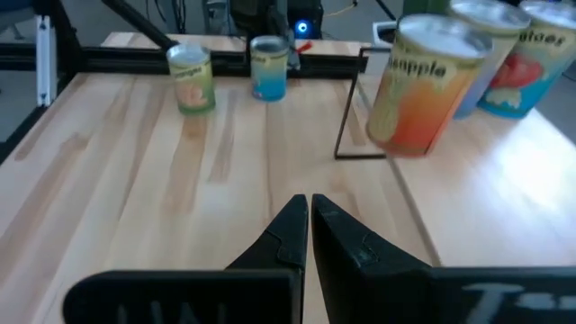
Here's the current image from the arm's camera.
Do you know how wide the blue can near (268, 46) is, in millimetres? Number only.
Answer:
62
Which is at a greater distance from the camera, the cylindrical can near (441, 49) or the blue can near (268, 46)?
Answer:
blue can
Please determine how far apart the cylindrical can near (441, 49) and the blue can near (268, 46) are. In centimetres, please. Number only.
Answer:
36.1
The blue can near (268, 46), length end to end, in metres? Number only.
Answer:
0.113
